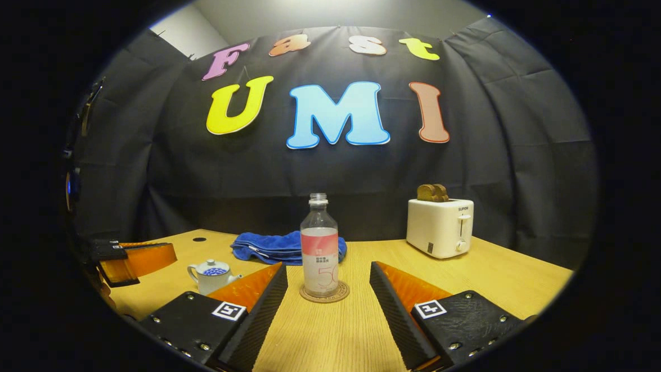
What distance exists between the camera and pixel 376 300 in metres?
0.233

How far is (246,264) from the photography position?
38.0 cm

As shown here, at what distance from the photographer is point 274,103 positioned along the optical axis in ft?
2.136

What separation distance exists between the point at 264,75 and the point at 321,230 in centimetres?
84.6

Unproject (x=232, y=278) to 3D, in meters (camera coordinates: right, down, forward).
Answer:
(-0.150, 0.161, 0.214)

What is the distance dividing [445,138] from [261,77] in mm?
852

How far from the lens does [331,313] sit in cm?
20.6

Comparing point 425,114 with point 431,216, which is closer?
point 431,216

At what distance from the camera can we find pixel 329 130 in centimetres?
61.5

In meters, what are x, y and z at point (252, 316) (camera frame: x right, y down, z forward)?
(-0.039, 0.074, 0.062)

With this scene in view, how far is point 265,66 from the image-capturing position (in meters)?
0.675

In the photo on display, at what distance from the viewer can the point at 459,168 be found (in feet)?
1.838

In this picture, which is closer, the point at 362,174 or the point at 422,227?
the point at 422,227

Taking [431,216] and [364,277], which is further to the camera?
[431,216]

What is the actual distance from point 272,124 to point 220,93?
0.416 meters

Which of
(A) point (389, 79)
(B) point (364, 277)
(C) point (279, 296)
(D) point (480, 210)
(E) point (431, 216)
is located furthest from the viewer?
(A) point (389, 79)

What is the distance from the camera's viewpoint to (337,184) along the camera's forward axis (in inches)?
23.83

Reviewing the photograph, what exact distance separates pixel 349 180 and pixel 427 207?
0.275 metres

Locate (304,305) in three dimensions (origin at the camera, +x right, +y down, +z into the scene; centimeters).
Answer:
(-4.1, 21.4, 22.7)

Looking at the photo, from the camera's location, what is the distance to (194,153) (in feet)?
2.237

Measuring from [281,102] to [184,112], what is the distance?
2.159 ft

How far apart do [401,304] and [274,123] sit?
0.716 metres

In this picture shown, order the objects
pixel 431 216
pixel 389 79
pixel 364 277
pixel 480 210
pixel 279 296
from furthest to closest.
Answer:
pixel 389 79 → pixel 480 210 → pixel 431 216 → pixel 364 277 → pixel 279 296
